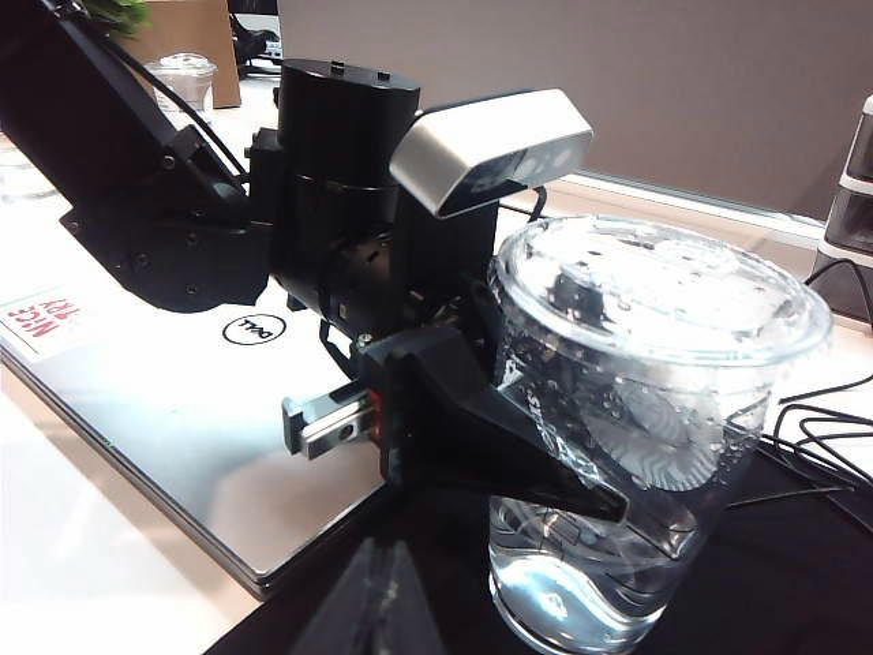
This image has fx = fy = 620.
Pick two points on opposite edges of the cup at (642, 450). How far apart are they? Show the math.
True size ≈ 8.0 cm
Edge pixels: (498, 364), (726, 500)
Size in pixels = √((726 - 498)² + (500 - 364)²) = 265 px
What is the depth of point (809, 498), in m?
0.301
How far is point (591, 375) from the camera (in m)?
0.172
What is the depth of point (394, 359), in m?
0.206
